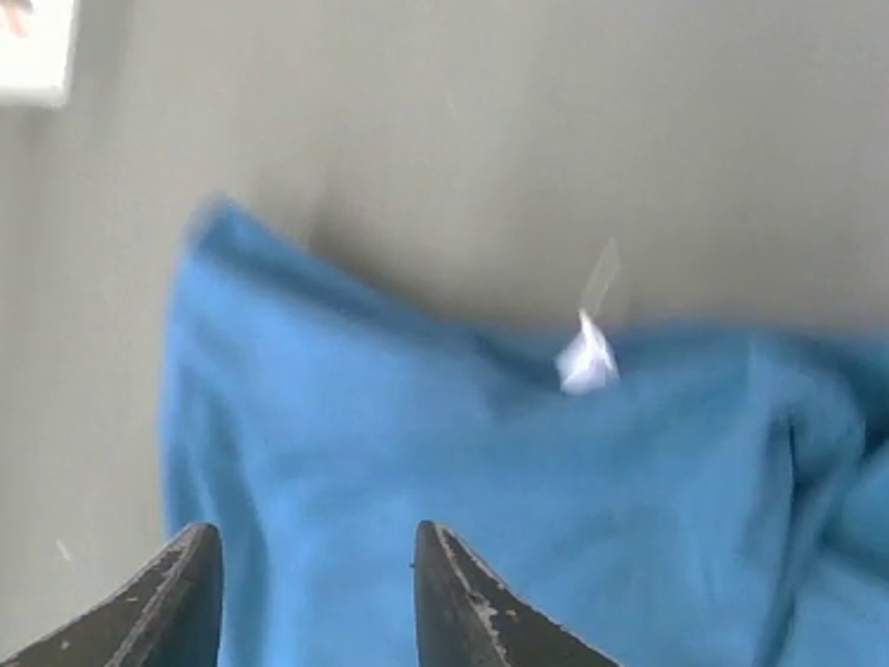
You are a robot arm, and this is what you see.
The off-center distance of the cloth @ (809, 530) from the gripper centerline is 4.3 in right.
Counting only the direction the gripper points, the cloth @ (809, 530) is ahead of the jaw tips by 1.3 in.
